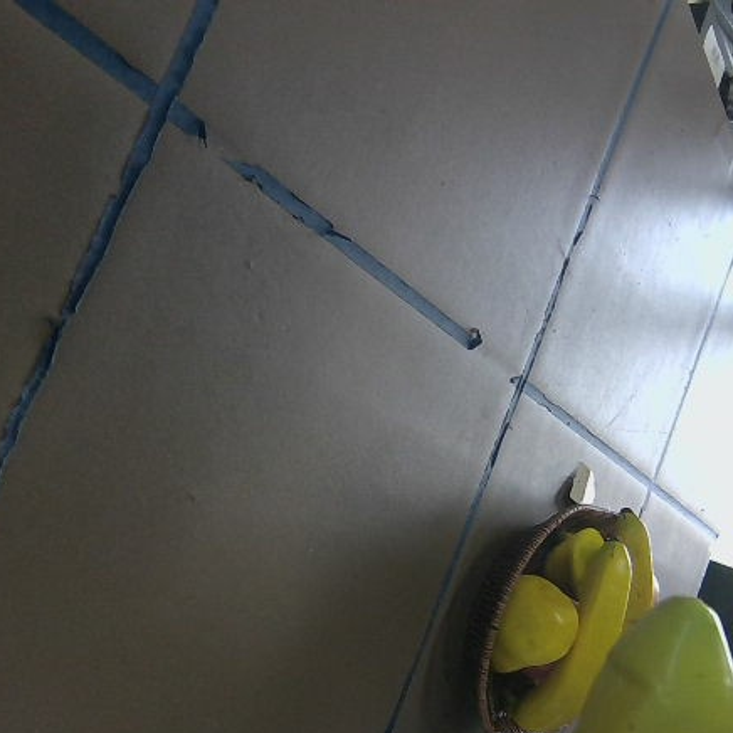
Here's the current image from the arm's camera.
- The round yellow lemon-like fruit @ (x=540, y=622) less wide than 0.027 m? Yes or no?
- no
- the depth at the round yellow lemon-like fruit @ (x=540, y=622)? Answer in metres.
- 0.629 m
